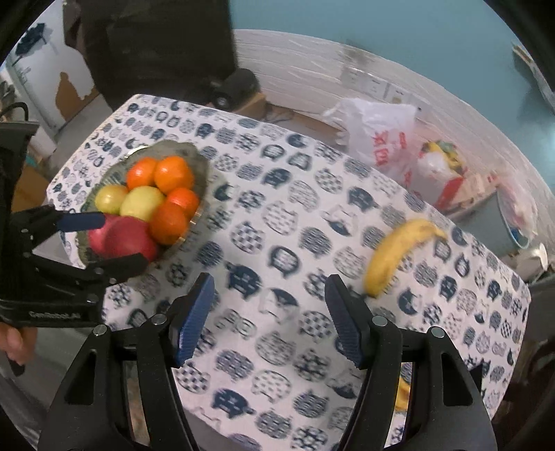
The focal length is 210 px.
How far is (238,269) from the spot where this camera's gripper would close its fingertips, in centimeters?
11.7

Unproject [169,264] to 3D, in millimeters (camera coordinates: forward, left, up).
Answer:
(263, 132, -53)

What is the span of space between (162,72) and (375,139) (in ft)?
2.529

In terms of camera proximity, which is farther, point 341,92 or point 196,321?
point 341,92

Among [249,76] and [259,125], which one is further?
[249,76]

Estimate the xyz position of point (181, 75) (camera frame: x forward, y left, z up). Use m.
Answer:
(0.630, 0.337, 0.575)

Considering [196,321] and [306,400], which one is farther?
[306,400]

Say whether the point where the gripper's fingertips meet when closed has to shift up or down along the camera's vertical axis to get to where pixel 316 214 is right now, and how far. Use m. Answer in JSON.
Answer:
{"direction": "up", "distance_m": 0.050}

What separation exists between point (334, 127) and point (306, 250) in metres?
0.769

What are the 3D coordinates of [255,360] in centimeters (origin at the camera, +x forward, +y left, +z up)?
(20.5, 1.5, -15.3)

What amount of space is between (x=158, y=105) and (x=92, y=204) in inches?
11.88

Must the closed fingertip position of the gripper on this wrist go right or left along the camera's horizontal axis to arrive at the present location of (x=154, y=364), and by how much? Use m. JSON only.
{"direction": "left", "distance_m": 0.038}

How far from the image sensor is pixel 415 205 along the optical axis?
26.2cm

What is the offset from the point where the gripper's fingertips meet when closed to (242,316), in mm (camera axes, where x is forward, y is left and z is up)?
(95, 30, -66)

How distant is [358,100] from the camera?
1.855 ft

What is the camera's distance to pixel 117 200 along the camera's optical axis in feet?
0.880

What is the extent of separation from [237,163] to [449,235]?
0.358 metres

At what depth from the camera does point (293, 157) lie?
11.92 inches

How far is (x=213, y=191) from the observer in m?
0.313

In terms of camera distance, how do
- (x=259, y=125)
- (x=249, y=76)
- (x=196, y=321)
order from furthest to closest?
(x=249, y=76)
(x=259, y=125)
(x=196, y=321)

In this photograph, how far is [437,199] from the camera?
1.632ft

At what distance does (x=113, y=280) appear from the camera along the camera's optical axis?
0.113m

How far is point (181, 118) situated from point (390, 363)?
497 millimetres

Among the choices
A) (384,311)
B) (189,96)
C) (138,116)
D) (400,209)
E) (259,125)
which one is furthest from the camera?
(189,96)

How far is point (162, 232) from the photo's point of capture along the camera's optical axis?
0.209 metres

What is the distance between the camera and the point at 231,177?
1.045ft

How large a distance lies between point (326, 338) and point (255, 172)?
246 millimetres
